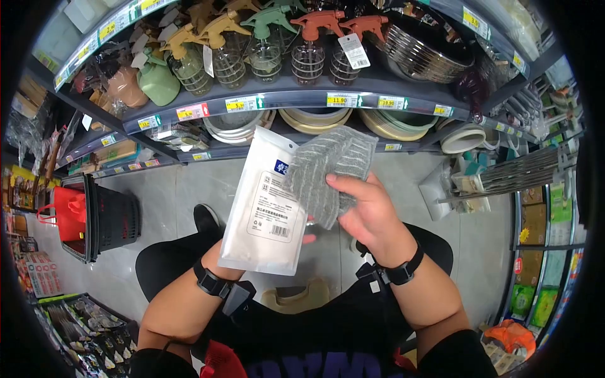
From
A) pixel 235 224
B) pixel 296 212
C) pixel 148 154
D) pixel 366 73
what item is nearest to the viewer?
pixel 235 224

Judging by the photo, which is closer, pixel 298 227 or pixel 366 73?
pixel 298 227

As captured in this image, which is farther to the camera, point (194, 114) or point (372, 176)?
point (194, 114)

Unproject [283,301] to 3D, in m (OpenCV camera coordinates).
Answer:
(-0.056, 0.475, 0.655)

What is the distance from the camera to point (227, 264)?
0.762 feet

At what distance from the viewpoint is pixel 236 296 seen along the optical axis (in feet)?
0.801

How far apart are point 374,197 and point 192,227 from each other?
884mm

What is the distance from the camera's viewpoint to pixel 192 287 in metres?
0.242

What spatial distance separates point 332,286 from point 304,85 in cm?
86.8

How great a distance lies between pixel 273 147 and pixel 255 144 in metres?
0.033

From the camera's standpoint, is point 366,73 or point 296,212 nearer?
point 296,212

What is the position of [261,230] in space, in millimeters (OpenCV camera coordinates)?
(-51, 69, 266)

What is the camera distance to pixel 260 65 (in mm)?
419

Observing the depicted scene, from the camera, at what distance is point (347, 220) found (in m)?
0.273

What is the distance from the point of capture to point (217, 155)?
0.786 meters

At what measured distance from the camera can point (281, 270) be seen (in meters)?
0.284

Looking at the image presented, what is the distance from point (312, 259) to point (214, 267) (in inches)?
26.38

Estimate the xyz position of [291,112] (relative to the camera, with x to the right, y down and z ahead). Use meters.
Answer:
(-0.021, -0.229, 0.621)

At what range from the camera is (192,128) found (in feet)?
2.057

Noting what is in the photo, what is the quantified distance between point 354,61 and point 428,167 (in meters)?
0.900

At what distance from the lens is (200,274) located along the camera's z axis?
0.830 ft

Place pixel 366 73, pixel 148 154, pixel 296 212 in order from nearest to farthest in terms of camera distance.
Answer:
1. pixel 296 212
2. pixel 366 73
3. pixel 148 154

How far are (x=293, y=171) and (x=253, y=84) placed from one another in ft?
1.003
